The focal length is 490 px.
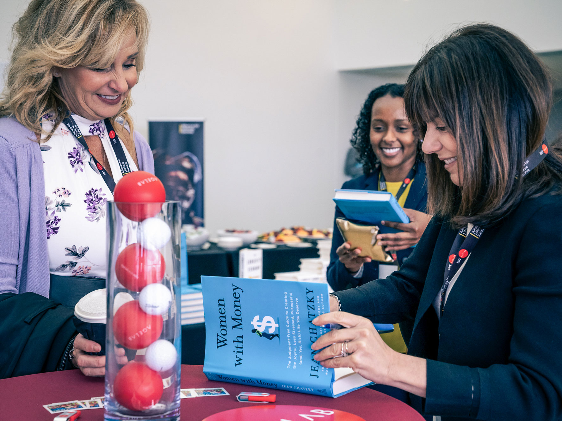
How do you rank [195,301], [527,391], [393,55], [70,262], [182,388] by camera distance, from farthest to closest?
[393,55] > [195,301] > [70,262] > [182,388] > [527,391]

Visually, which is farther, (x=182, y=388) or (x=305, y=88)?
(x=305, y=88)

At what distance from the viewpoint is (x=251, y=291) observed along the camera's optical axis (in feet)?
3.43

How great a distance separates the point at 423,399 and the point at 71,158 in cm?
119

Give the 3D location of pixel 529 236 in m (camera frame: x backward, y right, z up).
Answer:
(-0.97, 0.49, -0.05)

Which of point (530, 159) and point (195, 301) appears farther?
point (195, 301)

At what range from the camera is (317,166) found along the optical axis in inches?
314

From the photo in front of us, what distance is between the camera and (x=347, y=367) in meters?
1.05

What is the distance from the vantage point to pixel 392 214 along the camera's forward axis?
5.85ft

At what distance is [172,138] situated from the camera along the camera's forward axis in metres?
6.12

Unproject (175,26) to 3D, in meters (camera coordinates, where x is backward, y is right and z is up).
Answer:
(-6.42, -1.37, 2.39)

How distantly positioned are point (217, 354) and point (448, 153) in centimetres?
69

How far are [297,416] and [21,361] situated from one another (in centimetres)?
67

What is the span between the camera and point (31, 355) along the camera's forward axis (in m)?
1.14

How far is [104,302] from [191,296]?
1.52 metres

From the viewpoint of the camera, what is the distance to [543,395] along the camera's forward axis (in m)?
0.92

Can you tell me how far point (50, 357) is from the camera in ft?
3.80

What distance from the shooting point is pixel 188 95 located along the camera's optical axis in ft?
21.7

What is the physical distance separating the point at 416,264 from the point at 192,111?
18.7ft

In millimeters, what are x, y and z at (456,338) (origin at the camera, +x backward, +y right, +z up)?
(-1063, 379, -276)

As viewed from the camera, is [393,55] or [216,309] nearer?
[216,309]

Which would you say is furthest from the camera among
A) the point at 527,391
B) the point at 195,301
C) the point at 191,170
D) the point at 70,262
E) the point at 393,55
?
the point at 393,55

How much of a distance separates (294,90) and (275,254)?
4.19 meters
